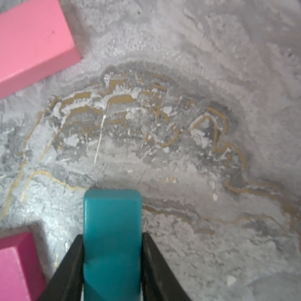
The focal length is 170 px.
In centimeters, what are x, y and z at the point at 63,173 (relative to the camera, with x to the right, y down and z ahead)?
(-5.0, 1.2, 8.9)

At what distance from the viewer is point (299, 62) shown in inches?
4.37

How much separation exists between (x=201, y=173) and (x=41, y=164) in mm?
92

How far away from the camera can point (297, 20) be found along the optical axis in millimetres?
110

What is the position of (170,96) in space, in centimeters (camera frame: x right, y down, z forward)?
(1.0, -2.8, 9.9)

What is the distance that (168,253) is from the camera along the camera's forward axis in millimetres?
81

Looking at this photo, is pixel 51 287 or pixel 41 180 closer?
pixel 51 287

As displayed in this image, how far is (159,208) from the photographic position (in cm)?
10.1

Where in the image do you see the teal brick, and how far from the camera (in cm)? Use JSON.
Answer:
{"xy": [112, 221], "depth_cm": 7.9}

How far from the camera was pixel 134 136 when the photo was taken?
9.6 centimetres

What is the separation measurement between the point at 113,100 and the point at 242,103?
2.83 inches

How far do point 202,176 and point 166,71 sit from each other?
5.9 centimetres

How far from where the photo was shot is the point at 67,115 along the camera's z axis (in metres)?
0.088

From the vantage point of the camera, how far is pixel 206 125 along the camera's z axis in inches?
4.07

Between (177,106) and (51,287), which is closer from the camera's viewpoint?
(51,287)

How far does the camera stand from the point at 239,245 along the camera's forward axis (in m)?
0.110

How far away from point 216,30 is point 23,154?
12.7 centimetres

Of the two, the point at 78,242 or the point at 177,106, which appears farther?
the point at 177,106
